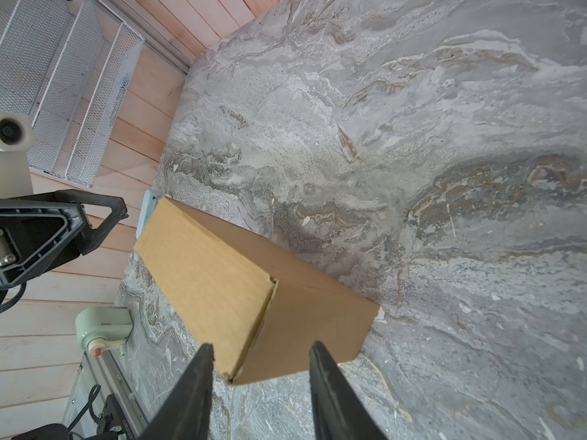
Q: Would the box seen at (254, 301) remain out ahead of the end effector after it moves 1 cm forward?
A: yes
